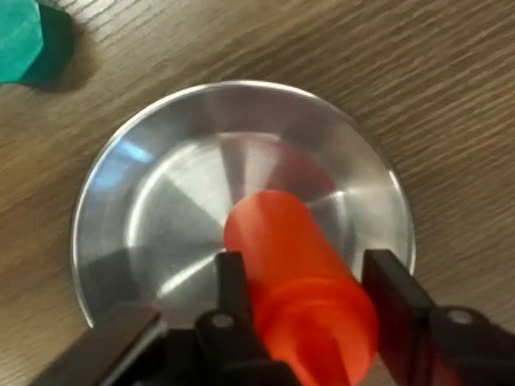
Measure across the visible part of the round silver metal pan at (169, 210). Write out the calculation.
Actual span ~ 12.9 cm
Edge pixels: (72, 223), (387, 163)
Span in pixels = sqrt((387 - 72)**2 + (223 - 163)**2) = 321 px
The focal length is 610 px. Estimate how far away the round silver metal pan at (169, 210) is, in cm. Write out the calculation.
Depth = focal length * actual span / span in pixels = 610 * 12.9 / 321 = 24.5 cm
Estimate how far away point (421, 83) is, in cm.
25.6
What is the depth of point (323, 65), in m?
0.257
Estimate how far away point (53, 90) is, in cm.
26.6
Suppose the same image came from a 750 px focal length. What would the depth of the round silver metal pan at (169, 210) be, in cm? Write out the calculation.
Depth = focal length * actual span / span in pixels = 750 * 12.9 / 321 = 30.1 cm
